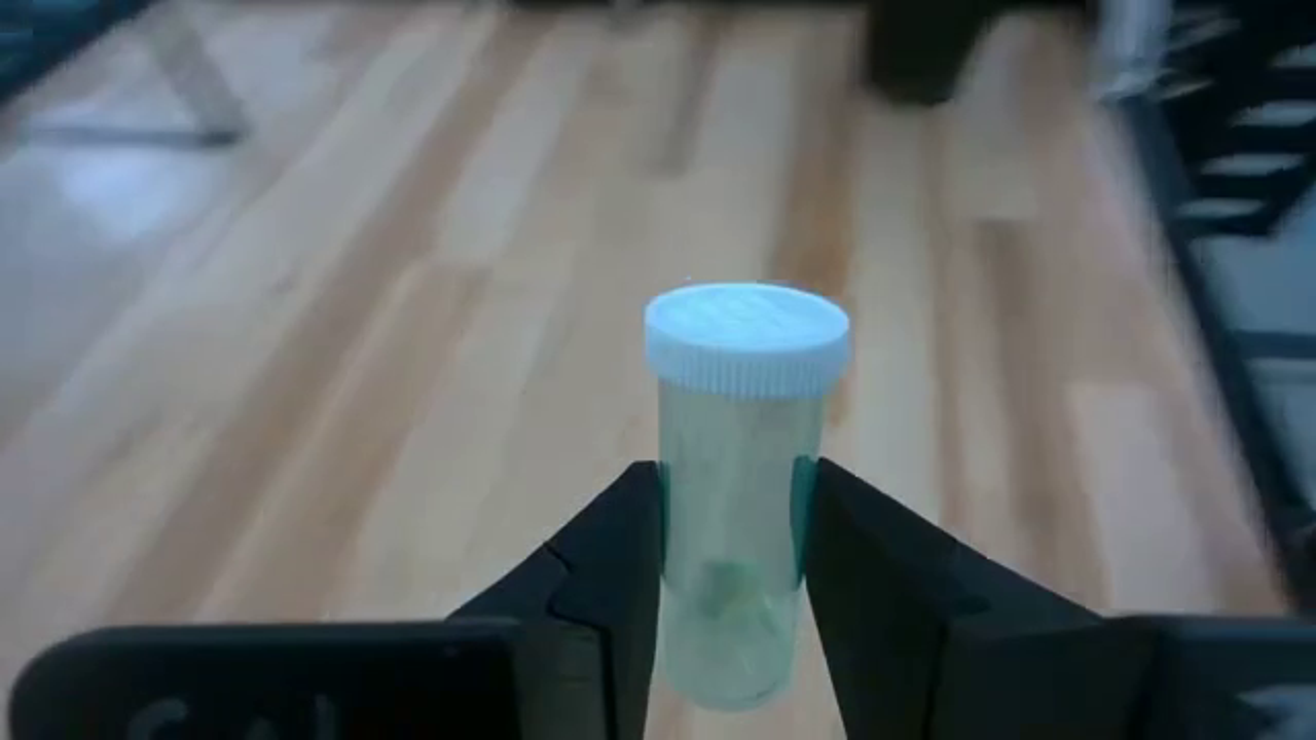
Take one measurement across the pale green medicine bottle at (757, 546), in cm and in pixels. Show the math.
Physical size ≈ 6.8 cm
Endpoints: (744, 283), (766, 700)
Size in the image = √((766 - 744)² + (700 - 283)²) = 418 px
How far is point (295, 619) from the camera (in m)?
0.234
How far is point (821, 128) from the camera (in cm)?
38.8
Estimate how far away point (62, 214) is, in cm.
38.7
